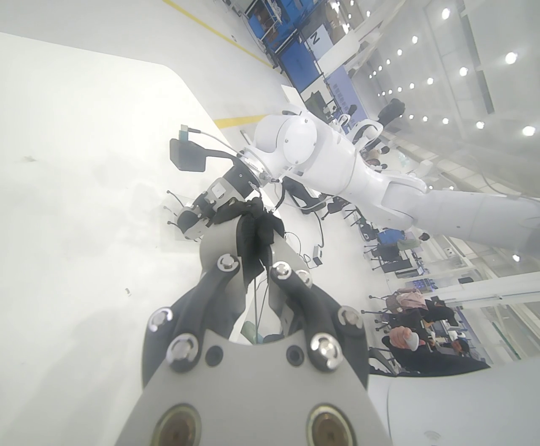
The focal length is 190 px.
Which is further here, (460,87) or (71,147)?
(460,87)

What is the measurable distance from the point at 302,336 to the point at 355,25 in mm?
7874

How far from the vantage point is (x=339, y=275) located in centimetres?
297.5

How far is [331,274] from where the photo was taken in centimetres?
277.6

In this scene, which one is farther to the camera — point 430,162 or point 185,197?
point 430,162

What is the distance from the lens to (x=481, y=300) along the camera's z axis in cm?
402.7

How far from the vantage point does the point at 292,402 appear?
0.162 ft

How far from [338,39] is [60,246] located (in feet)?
23.995

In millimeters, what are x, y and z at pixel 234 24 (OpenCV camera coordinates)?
(-529, -4204, 4021)

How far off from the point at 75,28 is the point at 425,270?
22.967ft

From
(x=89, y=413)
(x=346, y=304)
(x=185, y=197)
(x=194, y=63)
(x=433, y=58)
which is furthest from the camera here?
(x=433, y=58)

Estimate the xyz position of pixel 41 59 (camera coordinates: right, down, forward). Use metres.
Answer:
(-0.346, -0.256, 0.298)

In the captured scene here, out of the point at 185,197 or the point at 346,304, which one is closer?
the point at 185,197

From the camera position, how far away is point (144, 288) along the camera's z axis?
280 millimetres

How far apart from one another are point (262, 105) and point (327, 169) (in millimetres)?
3668

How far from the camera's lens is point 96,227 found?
0.873 ft

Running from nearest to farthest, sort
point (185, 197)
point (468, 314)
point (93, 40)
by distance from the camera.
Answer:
1. point (185, 197)
2. point (93, 40)
3. point (468, 314)

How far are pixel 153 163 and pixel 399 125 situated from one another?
7469mm

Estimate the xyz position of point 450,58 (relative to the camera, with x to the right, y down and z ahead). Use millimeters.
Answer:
(4297, -3660, 4222)

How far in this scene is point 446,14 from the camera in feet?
12.933

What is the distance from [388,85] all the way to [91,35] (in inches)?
282.23

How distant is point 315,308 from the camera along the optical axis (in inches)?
2.88

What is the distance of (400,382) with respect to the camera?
0.847 ft
